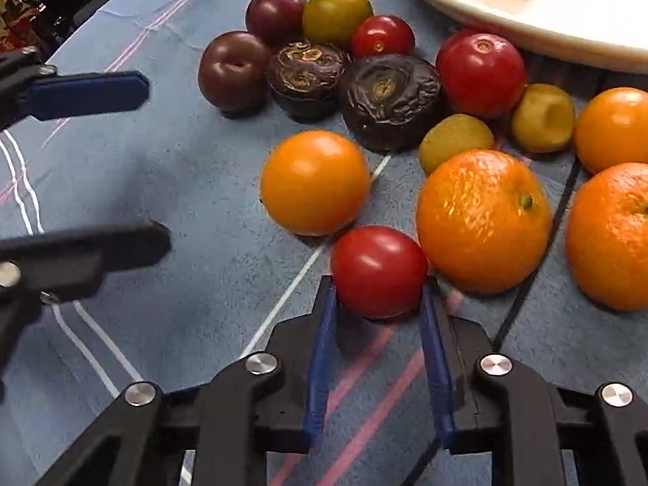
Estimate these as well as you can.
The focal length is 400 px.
what is distance of the red tomato at <379, 271> to the camera
(in inches) Round it.

About 5 inches.

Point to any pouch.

I can't spot any pouch.

